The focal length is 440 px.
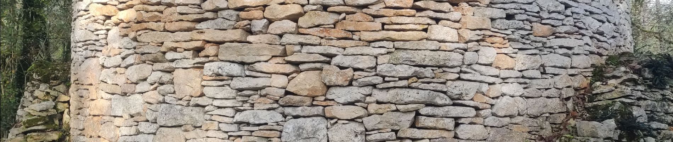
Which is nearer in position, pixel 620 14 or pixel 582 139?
pixel 582 139

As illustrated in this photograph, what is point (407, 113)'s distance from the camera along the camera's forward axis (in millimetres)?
4109

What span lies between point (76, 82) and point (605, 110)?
625cm

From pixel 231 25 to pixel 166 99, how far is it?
1056 millimetres

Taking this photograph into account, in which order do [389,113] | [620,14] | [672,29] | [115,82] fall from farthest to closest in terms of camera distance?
[672,29] → [620,14] → [115,82] → [389,113]

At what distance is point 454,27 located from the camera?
4246mm

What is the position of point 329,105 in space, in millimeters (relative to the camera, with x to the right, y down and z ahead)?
(-61, 321, 4133)

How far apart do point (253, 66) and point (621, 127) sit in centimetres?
388

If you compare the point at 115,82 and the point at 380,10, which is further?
the point at 115,82

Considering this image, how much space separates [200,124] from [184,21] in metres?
1.03

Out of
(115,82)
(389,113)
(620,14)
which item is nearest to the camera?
(389,113)

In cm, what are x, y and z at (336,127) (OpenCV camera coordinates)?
(0, 52, 411)

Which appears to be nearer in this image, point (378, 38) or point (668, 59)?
point (378, 38)

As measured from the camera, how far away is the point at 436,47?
411 cm

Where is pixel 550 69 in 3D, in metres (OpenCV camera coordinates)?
(2.32, -0.02, 4.82)

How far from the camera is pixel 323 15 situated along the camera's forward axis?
4.11 m

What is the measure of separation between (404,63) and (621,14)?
3651 millimetres

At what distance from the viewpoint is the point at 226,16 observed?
4.29 meters

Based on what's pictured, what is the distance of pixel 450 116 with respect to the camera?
4.19 meters

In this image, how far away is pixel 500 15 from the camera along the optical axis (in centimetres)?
450

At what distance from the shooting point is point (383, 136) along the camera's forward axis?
406cm

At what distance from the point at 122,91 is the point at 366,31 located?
276 cm

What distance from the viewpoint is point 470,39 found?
169 inches
